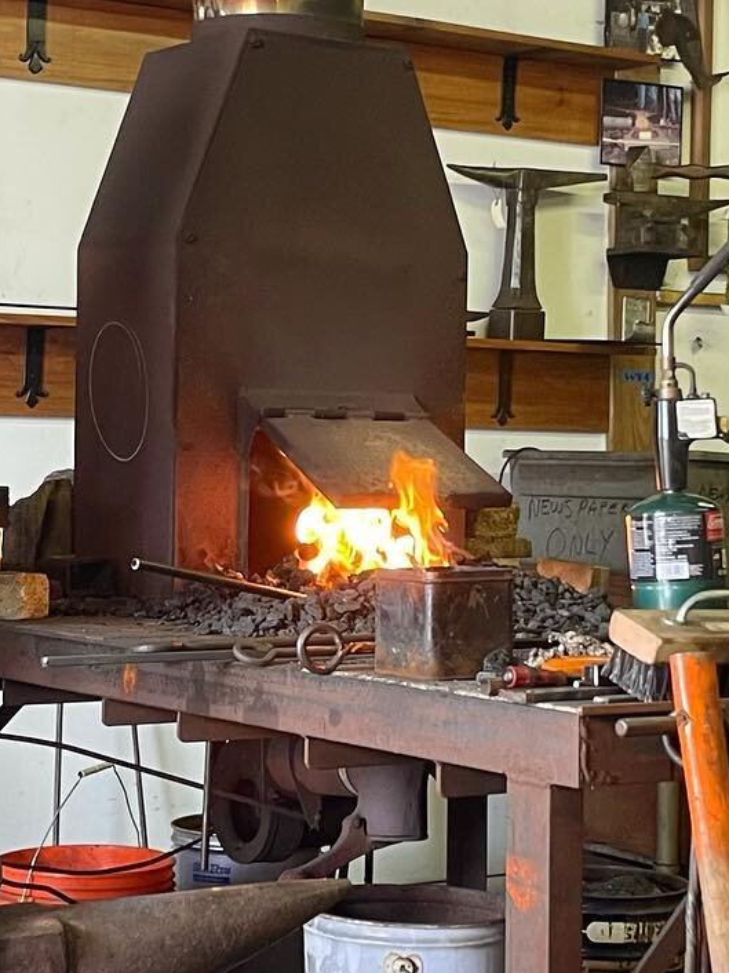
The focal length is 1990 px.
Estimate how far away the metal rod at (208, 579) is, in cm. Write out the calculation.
Edges: (129, 563), (308, 596)
Real size ≈ 25.8 cm
Size in the image = sqrt((308 - 129)^2 + (596 - 563)^2) = 182 px
Distance from the camera = focal length * real size / size in the image = 1990 * 25.8 / 182 = 282.1 cm
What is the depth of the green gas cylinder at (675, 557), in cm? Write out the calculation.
Edges: (675, 488), (675, 610)
Real size ≈ 14.3 cm
Size in the image = 610 - 488 = 122 px
Distance from the camera = focal length * real size / size in the image = 1990 * 14.3 / 122 = 233.3 cm
